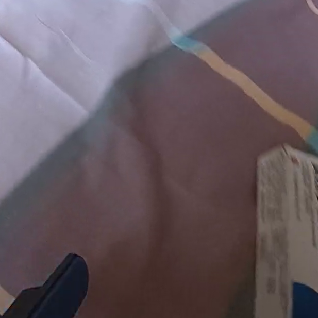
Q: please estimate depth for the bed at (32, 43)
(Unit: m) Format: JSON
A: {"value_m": 0.195}
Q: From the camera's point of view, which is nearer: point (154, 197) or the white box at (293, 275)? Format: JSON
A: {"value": "white box at (293, 275)"}
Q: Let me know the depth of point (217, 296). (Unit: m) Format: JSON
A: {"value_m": 0.147}
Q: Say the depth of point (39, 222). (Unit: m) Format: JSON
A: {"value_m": 0.145}
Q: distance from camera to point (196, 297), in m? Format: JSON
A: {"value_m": 0.144}
